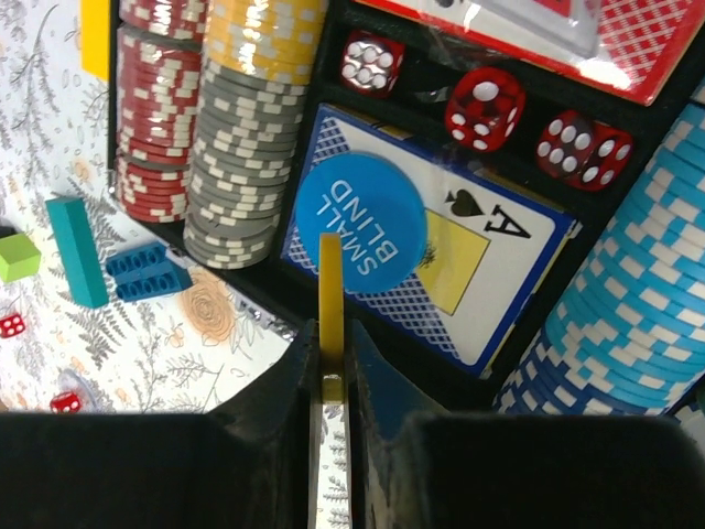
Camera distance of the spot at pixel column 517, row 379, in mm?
153 mm
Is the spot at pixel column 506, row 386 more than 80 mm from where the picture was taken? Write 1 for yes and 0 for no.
1
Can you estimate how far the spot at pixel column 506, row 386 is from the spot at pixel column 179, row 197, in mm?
151 mm
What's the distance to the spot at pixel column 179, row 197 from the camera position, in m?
0.204 m
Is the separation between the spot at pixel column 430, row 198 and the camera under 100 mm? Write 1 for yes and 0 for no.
0
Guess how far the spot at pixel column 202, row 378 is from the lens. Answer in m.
0.304 m
